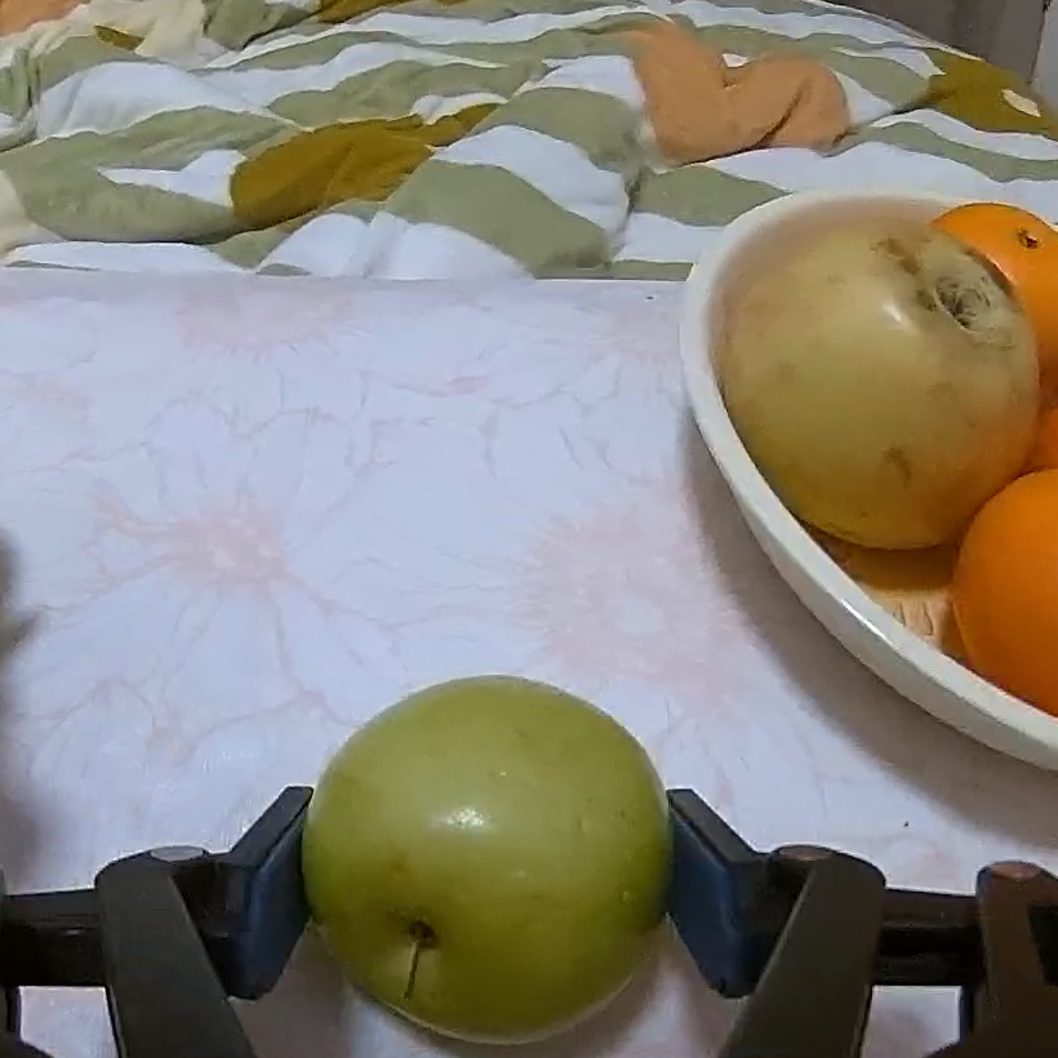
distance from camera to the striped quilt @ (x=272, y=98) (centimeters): 74.0
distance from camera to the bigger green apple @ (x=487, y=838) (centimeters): 11.0
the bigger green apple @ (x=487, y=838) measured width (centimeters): 4.7
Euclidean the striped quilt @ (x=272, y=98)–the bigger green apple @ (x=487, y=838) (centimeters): 79.1
